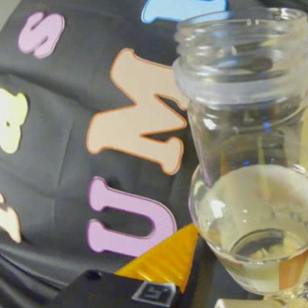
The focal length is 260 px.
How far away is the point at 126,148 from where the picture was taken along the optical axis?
76.1 cm

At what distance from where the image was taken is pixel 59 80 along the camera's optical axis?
0.82m

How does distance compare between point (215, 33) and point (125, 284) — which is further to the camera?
point (125, 284)

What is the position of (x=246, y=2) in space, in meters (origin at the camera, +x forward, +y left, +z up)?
(0.714, -0.270, 0.609)

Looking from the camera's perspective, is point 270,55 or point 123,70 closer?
point 270,55

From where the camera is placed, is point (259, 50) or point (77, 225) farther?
point (77, 225)

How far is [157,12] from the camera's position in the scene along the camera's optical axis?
0.78 m

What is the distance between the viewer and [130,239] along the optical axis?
29.85 inches

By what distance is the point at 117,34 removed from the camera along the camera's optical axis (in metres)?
0.79

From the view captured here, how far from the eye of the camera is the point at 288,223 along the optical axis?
8.5 cm

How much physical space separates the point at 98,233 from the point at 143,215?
178 millimetres

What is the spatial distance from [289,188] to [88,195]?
2.504 feet

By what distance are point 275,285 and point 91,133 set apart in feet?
2.39

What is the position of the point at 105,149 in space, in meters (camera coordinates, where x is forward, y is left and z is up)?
(0.774, 0.148, 0.013)

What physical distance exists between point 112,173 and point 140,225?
19.0 cm

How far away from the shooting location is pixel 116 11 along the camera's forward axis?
0.81 meters

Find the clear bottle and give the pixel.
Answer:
[253, 141]

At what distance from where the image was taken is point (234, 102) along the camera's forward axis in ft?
0.21
